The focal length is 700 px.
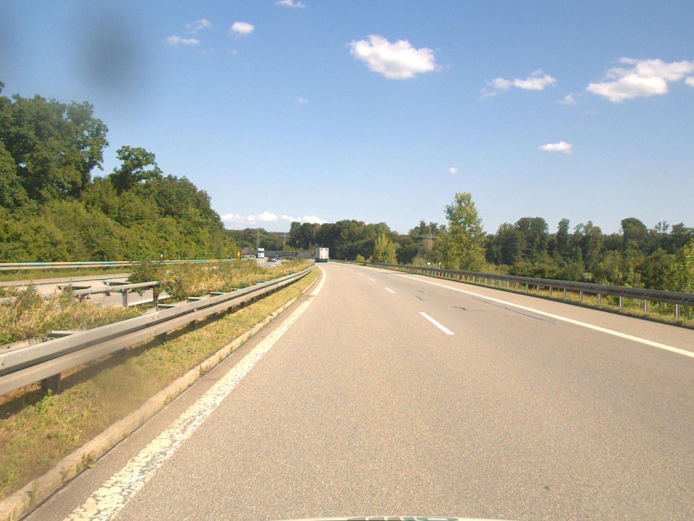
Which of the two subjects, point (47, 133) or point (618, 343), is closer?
point (618, 343)

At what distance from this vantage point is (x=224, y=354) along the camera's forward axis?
1048cm

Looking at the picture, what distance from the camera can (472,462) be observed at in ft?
17.2

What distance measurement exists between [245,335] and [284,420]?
6288 mm

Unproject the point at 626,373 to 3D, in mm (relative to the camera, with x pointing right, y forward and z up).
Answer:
(3818, 9476, -1467)

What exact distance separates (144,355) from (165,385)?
1286mm

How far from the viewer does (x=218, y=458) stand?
5415 millimetres

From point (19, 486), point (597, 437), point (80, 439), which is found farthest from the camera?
point (597, 437)

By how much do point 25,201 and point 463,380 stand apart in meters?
73.8

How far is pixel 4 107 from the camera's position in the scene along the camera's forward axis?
75.6 m

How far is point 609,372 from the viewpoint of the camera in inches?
372

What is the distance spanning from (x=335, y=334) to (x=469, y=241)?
57190 millimetres

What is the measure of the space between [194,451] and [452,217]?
220 ft

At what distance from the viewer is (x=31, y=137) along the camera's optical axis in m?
72.2

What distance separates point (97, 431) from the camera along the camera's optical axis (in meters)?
5.80

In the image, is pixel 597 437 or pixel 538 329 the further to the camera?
pixel 538 329

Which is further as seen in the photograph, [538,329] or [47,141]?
[47,141]

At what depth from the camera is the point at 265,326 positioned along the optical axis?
15427mm

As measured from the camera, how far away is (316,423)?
652cm

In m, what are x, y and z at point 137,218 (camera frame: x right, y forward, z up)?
(-21.34, 71.88, 4.09)

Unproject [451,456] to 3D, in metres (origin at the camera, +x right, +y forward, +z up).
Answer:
(0.81, 5.46, -1.46)

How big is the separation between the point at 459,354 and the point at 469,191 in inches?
2390

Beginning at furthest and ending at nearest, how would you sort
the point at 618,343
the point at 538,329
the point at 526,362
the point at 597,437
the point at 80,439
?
the point at 538,329
the point at 618,343
the point at 526,362
the point at 597,437
the point at 80,439
